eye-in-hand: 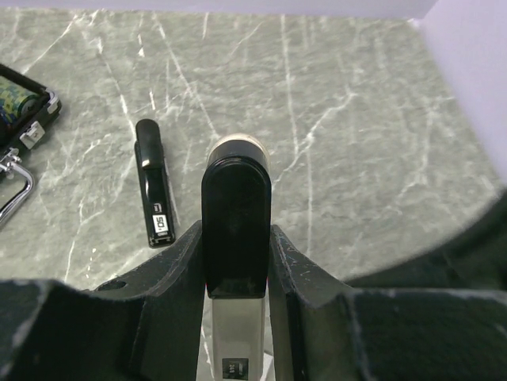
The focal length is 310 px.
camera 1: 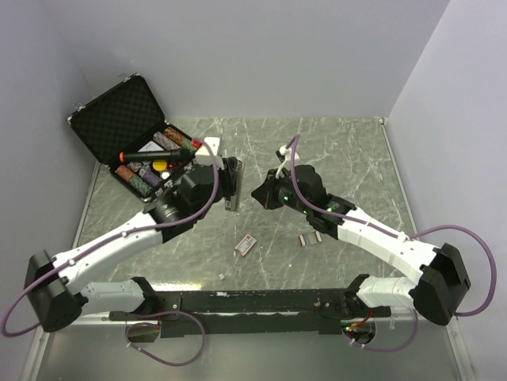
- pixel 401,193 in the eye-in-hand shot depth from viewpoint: 50.6 centimeters.
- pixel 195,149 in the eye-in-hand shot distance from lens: 43.8 centimeters.
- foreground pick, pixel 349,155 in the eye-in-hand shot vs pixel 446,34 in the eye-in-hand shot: Pixel 349,155 in the eye-in-hand shot.
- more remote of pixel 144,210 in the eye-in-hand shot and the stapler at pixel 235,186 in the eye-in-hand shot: Pixel 144,210 in the eye-in-hand shot.
